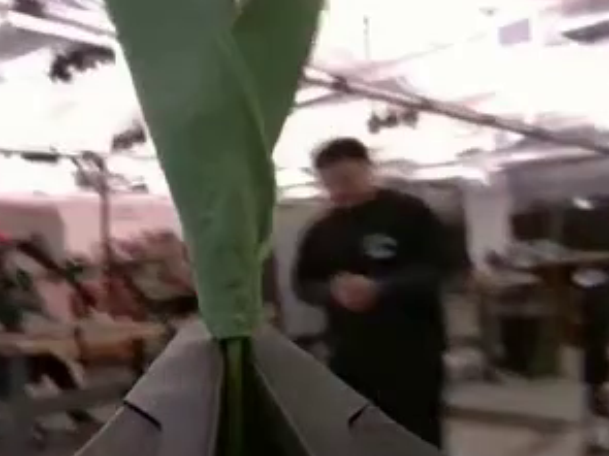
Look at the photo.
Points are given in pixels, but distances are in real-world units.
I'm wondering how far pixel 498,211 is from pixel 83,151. Roughly 10 feet
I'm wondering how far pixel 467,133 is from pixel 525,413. Roughly 7 feet
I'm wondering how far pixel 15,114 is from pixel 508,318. Roughly 13 feet
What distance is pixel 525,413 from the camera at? Roughly 16 feet
